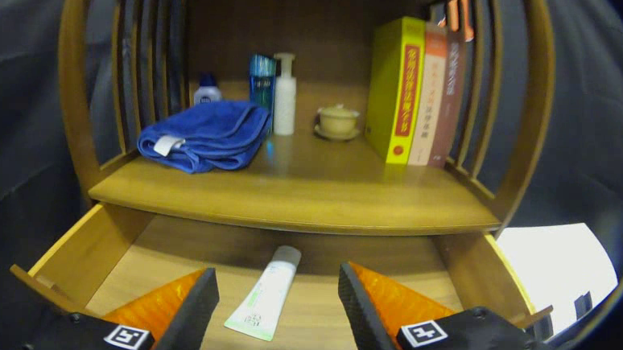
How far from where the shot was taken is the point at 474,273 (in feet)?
0.945

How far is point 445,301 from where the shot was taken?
11.68 inches

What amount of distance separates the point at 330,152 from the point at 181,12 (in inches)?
19.98

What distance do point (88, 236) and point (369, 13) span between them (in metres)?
0.706

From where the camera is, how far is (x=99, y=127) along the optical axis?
0.622 metres

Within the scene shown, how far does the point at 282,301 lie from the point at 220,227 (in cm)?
19.8

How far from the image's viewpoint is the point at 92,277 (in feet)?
0.740

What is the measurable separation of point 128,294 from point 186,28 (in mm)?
625

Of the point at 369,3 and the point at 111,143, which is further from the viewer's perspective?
the point at 111,143

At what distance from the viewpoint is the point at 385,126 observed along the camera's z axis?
0.456 m

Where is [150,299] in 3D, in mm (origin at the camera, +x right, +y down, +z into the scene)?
(-75, 73, 94)

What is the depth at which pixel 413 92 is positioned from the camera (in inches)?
15.55

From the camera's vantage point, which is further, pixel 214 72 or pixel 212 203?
pixel 214 72

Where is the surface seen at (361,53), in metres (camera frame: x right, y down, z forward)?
(0.119, -0.307, 0.513)

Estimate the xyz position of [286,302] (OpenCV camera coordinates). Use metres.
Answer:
(-0.026, 0.190, 0.295)

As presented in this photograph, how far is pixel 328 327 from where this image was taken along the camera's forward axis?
263 millimetres

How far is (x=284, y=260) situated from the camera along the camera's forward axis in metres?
0.346

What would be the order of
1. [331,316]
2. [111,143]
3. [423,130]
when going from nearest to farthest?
[331,316]
[423,130]
[111,143]

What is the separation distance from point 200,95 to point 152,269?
422 mm

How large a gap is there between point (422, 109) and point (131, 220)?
53.2 cm

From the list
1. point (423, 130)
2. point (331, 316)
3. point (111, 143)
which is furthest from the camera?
point (111, 143)

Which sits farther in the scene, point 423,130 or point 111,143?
point 111,143

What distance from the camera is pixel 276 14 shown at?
0.468m
